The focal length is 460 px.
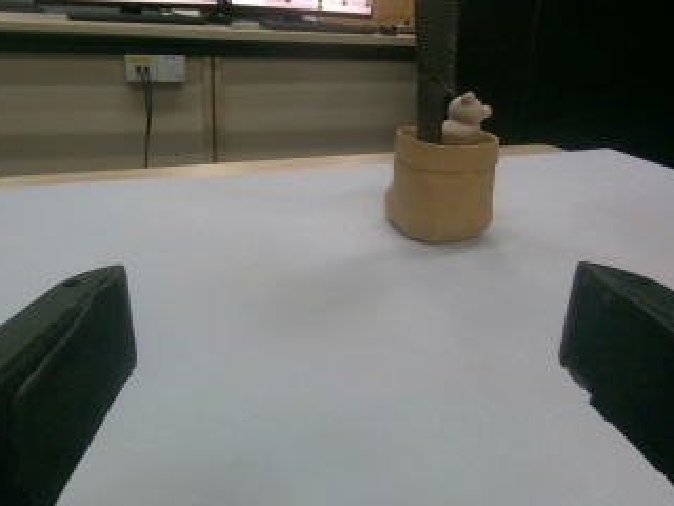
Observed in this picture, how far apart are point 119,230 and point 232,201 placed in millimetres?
102

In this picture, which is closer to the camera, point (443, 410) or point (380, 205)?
point (443, 410)

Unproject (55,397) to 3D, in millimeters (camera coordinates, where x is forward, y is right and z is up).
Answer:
(63, -41, -21)

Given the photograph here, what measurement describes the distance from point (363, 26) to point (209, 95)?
2.489 feet

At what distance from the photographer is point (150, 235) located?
326 millimetres

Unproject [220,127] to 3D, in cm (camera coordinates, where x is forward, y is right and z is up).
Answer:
(150.3, -39.4, 42.1)

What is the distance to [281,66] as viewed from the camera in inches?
59.09

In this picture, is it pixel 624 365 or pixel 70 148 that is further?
pixel 70 148

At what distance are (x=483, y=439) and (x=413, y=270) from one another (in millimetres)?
139

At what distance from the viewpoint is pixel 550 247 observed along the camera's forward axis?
37.4cm

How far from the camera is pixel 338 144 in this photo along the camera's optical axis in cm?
173.2

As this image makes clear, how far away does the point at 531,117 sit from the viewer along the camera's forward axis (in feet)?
4.952

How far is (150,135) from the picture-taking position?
138.8cm

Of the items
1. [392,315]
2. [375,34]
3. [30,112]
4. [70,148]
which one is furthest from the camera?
[375,34]

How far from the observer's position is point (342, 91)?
1.642 meters

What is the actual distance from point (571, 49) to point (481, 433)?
4.704 feet

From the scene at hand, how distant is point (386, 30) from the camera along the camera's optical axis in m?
1.706

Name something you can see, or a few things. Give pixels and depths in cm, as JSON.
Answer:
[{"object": "bear", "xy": [466, 117], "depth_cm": 36.1}, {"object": "holder", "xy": [441, 186], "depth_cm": 33.5}]
